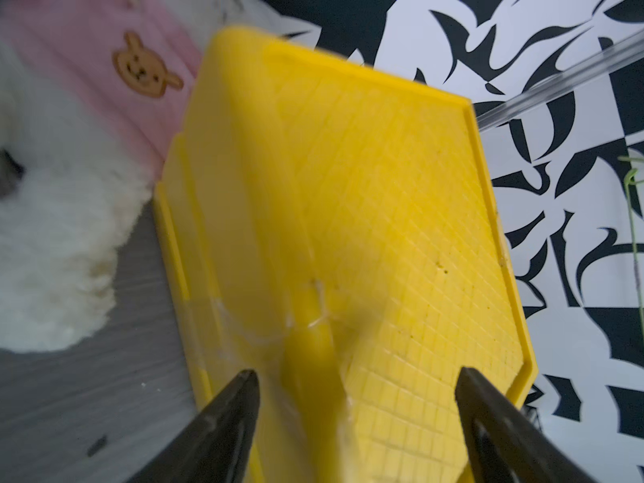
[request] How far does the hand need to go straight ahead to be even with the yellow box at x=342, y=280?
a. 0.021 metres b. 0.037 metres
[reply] a.
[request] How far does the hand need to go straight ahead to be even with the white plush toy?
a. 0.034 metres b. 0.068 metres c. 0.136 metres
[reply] b.
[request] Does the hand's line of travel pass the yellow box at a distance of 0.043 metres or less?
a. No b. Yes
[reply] b.
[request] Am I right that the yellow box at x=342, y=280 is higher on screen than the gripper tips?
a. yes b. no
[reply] a.
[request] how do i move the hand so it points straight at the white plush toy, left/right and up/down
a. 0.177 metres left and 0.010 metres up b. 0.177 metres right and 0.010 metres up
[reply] a.
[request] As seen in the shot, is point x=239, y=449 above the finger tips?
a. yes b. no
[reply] b.
